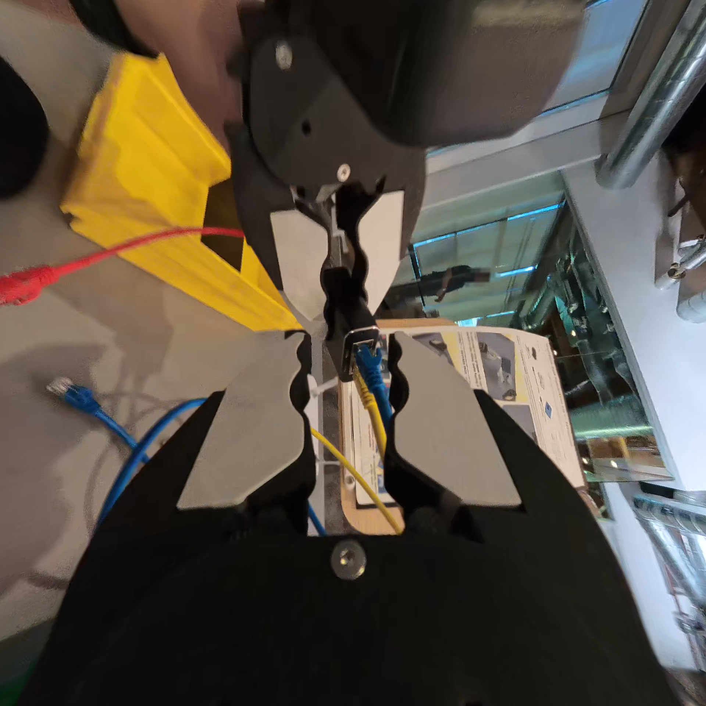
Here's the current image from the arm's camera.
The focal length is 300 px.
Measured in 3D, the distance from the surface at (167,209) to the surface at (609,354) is 13 ft.
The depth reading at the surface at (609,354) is 10 ft.
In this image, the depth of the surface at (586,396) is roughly 14 ft.
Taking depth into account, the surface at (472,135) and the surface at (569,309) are 16 ft apart.
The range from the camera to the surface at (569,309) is 13 ft.
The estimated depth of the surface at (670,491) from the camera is 8 ft.
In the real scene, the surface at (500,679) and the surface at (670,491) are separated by 13 ft, point to point.
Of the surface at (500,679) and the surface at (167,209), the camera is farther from the surface at (167,209).
